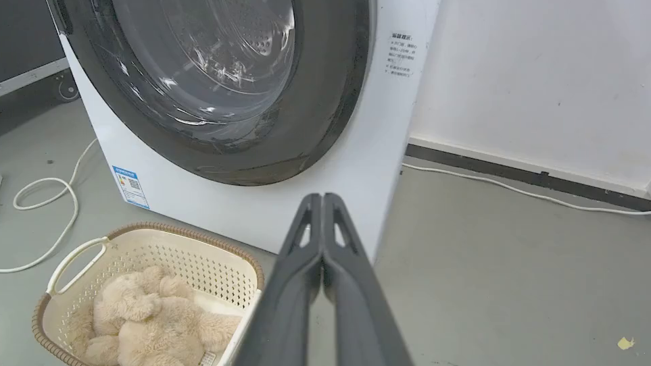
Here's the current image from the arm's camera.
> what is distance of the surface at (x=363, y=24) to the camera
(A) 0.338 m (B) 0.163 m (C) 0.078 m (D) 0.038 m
A
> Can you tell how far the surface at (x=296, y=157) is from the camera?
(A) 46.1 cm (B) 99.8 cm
A
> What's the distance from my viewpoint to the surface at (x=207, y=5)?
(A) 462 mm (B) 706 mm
A
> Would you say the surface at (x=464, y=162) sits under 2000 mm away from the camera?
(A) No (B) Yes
B
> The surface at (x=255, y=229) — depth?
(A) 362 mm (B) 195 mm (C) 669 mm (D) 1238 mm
C
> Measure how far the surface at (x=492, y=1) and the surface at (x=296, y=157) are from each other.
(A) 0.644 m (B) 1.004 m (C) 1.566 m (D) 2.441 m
A
